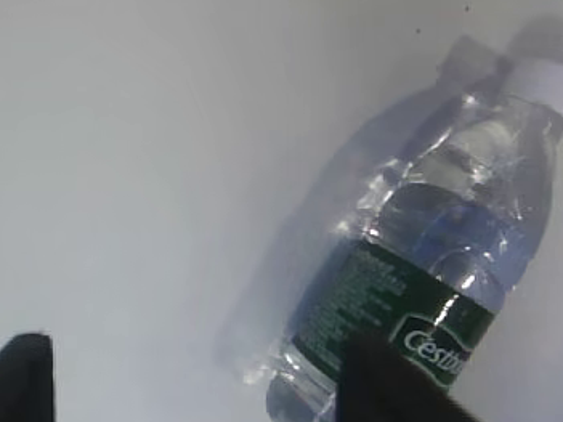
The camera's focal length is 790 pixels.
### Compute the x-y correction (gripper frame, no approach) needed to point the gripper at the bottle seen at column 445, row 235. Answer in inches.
4 inches to the right, then 2 inches down

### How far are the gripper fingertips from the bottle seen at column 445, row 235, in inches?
8 inches

